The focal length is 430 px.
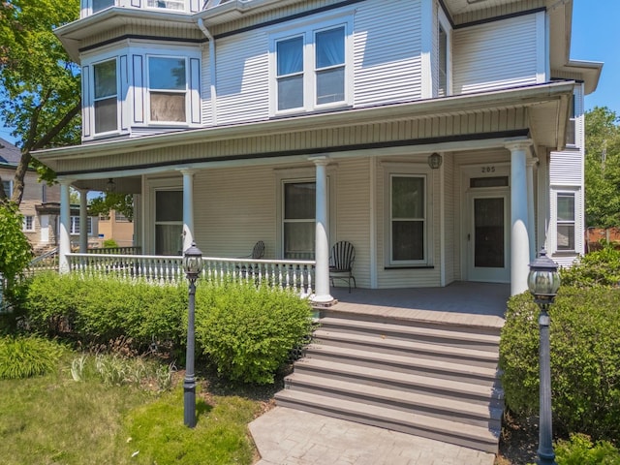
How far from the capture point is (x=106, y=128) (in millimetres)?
11188

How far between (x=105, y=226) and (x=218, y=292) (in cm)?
4179

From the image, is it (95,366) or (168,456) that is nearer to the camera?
(168,456)

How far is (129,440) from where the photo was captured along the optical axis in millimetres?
4543

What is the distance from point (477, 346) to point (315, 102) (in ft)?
20.2

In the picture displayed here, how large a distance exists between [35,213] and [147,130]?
24.0 metres

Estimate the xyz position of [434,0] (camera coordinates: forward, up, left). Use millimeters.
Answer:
(8500, 4575, -2455)

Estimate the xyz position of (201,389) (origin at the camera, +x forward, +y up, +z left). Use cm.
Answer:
(578, -211, 146)

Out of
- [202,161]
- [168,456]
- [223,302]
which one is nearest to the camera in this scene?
[168,456]

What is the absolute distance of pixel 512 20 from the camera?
9.00 meters

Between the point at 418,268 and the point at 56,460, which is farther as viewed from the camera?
the point at 418,268

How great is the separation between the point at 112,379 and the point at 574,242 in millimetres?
12014

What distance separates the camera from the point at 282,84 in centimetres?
984

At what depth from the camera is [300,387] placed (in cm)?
550

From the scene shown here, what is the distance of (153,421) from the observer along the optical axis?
4.80 metres

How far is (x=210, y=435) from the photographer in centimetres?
452

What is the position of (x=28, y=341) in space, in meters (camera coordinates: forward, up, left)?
(7.14, -1.81, 4.66)

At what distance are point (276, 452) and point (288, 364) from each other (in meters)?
1.98

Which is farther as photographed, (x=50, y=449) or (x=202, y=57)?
(x=202, y=57)

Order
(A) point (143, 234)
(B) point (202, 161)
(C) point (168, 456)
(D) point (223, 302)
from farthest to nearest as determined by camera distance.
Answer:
1. (A) point (143, 234)
2. (B) point (202, 161)
3. (D) point (223, 302)
4. (C) point (168, 456)

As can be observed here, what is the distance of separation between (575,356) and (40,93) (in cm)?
1843

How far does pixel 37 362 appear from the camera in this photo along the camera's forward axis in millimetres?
6562

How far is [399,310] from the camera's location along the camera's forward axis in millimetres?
6551
